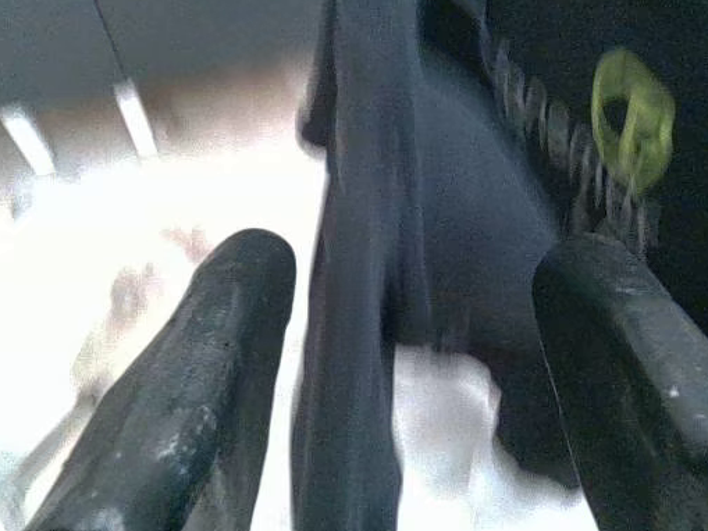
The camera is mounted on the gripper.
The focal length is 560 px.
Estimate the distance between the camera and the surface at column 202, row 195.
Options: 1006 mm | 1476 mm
1006 mm

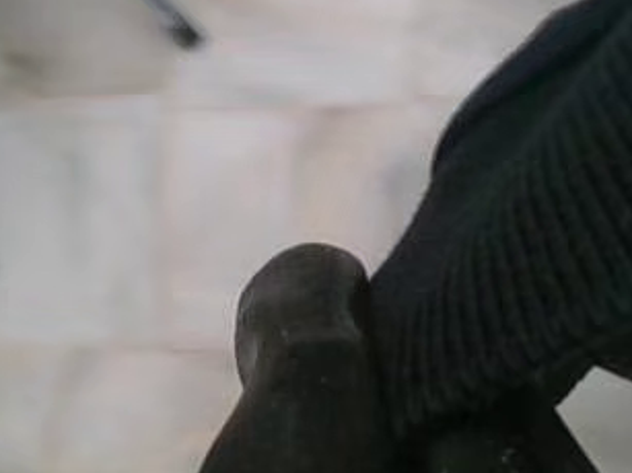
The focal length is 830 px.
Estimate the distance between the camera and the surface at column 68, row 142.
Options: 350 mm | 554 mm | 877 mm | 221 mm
877 mm

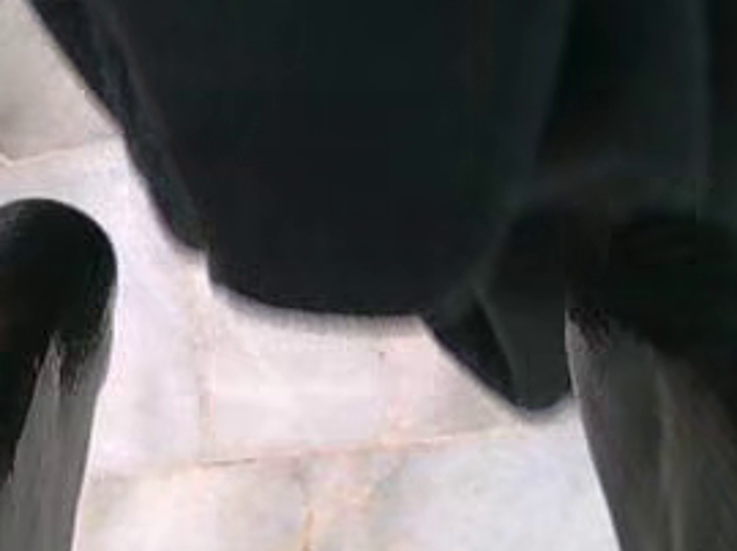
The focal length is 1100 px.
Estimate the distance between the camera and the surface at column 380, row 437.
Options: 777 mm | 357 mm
777 mm

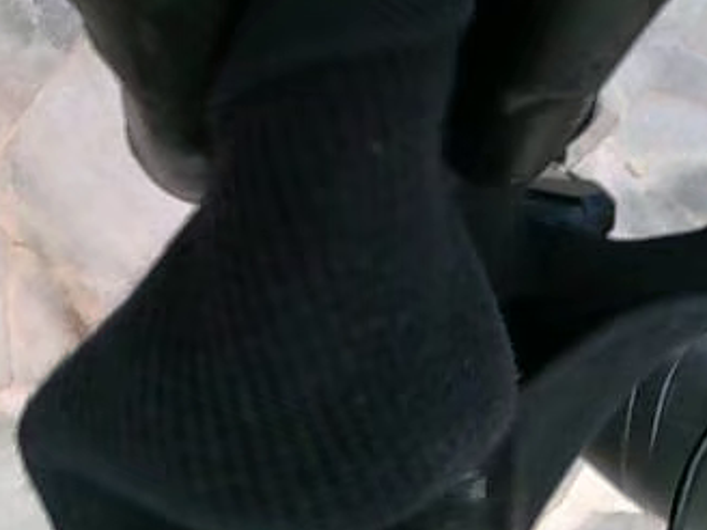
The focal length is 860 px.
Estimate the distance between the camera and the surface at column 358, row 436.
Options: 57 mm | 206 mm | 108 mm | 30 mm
57 mm

